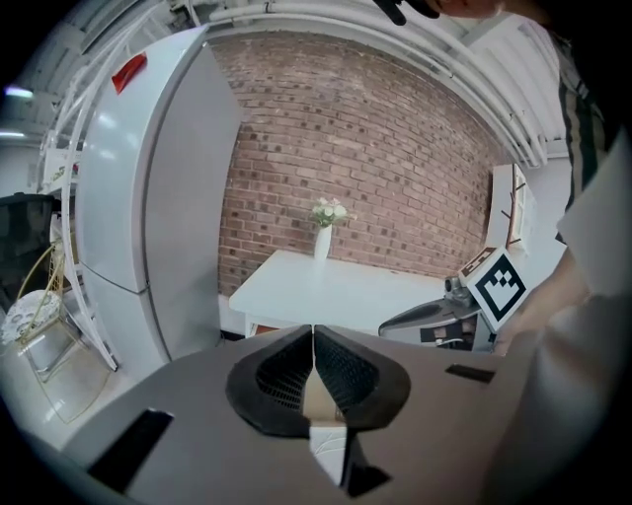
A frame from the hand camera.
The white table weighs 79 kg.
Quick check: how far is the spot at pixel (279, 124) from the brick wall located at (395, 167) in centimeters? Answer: 75.9
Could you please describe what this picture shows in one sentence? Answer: A fisheye view over a gripper's black fingers shows a room with a brick wall, a tall pale fridge, a white table with a vase of flowers, and part of a person on the right beside a device with a black-and-white square marker.
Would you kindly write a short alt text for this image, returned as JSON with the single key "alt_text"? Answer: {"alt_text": "Wide-angle gripper view of a room with a vase of flowers on a white table, a tall fridge and a brick wall"}
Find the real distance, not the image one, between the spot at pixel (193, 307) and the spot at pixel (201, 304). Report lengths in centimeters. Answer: 8.2
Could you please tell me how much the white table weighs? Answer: The white table weighs 79 kg.
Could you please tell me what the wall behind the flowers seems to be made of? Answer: It seems to be made of reddish-brown bricks.
